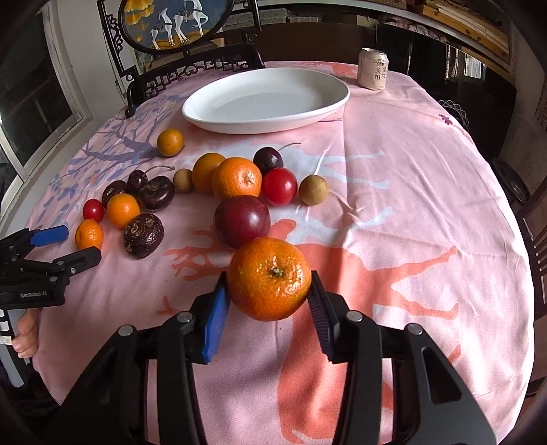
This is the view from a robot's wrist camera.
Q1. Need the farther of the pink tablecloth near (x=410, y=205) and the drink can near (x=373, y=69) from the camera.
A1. the drink can

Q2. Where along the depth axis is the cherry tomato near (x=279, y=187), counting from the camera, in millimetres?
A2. 160 mm

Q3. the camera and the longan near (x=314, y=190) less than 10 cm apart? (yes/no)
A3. no

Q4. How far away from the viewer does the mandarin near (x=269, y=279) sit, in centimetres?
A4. 10 cm

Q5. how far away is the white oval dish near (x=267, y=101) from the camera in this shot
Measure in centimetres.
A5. 30 cm

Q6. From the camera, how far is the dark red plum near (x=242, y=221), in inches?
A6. 5 in

